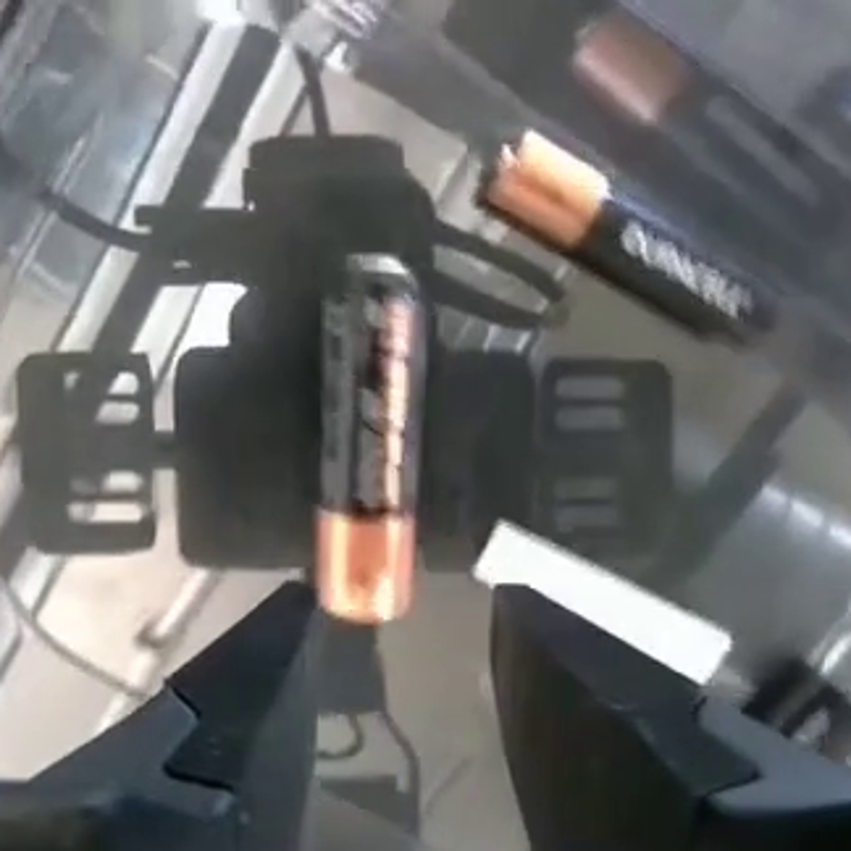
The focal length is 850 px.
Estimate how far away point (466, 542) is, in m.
0.138
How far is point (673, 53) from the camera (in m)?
0.117
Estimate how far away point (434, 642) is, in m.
0.144
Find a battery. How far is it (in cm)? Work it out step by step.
Position in the image: (376, 319)
Endpoints: (357, 623), (381, 256)
Apparent size = √((381 - 357)² + (623 - 256)²) = 368 px
Physical size ≈ 5.2 cm
Depth = focal length × physical size / apparent size = 850 × 5.2 / 368 = 12.0 cm
